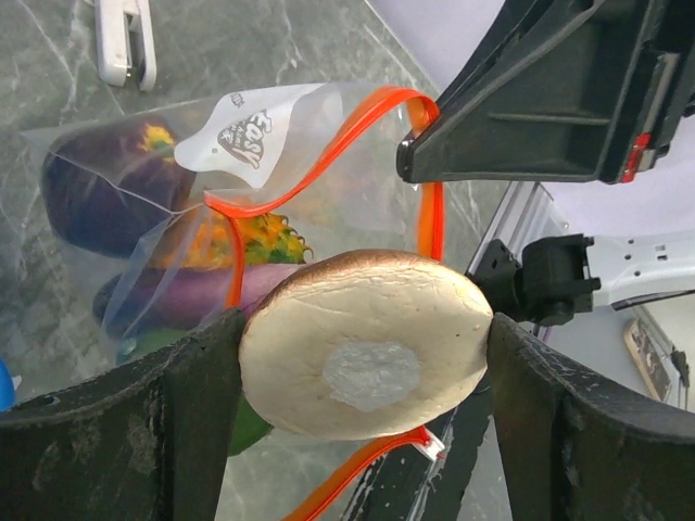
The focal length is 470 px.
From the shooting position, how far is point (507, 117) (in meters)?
0.17

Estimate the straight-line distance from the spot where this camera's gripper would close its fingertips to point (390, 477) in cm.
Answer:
33.8

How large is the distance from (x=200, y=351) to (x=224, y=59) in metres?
0.44

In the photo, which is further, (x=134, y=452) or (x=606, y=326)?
(x=606, y=326)

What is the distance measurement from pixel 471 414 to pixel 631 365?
16.65 inches

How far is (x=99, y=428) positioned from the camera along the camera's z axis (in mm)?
72

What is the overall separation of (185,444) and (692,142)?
0.73 m

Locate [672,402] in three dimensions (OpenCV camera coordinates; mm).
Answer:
(590, 257, 794)

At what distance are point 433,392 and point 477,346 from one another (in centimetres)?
1.9

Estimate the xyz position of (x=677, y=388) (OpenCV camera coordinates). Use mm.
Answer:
(623, 241, 827)

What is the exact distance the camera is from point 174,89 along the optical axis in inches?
17.14

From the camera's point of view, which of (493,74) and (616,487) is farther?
(493,74)

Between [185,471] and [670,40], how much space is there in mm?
204

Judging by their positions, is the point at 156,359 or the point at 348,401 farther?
the point at 348,401

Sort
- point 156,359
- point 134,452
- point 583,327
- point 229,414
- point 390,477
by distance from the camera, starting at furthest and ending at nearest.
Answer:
point 583,327, point 390,477, point 229,414, point 156,359, point 134,452

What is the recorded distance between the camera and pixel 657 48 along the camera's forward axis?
0.16 metres

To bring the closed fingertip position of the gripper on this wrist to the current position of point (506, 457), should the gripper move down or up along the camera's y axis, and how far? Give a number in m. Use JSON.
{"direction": "down", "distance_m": 0.032}

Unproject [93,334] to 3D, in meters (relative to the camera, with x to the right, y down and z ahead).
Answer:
(-0.175, 0.052, 0.340)

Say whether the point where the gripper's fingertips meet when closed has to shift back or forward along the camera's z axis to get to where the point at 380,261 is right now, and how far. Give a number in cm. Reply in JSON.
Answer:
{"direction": "back", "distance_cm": 2.7}

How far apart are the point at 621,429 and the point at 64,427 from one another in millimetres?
74

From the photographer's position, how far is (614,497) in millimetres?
61

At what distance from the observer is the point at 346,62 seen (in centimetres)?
58.0

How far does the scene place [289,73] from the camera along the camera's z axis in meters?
0.52

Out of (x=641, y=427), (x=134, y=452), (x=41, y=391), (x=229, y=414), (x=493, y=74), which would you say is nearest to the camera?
(x=641, y=427)

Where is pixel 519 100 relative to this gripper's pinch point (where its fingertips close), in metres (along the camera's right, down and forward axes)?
(0.055, -0.076, 0.015)

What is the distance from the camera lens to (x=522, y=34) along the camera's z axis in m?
0.17

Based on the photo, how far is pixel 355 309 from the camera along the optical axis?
124mm
